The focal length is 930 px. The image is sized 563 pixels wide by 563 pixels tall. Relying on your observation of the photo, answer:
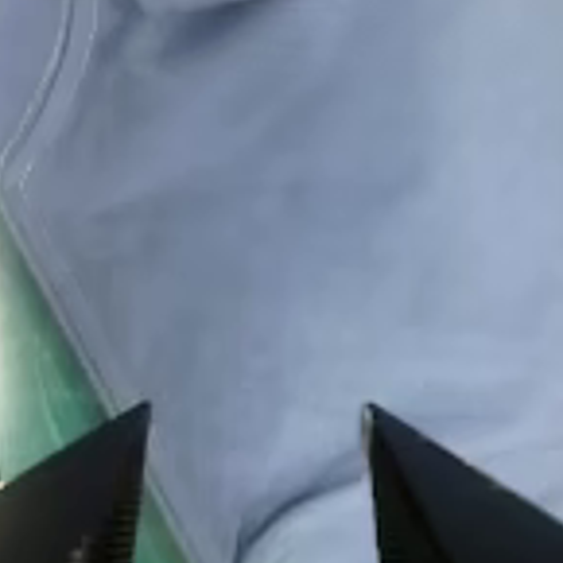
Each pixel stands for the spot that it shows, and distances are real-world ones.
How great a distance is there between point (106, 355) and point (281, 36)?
4.21 inches

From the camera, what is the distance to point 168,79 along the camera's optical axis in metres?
0.262

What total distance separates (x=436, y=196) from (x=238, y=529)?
0.127 m

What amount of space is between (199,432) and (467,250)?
10.4 cm

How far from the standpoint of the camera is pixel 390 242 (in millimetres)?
293

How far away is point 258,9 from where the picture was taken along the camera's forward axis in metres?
0.263

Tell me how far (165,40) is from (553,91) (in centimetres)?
12.3

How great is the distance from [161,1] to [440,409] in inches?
6.28

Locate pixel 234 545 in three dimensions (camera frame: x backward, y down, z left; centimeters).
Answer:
(-30.9, 8.8, 1.5)

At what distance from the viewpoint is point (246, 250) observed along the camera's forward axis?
0.282 meters

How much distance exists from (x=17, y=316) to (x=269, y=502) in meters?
0.103

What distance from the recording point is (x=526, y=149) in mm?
297

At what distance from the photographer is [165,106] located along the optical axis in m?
0.264

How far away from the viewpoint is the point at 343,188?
0.284 metres

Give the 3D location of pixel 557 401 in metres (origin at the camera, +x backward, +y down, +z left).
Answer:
(-0.326, 0.042, -0.096)

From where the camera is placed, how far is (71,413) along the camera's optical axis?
0.926ft

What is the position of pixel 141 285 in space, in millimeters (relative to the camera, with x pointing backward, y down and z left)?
(-276, 1, 41)

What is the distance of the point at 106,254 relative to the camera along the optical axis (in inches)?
10.68
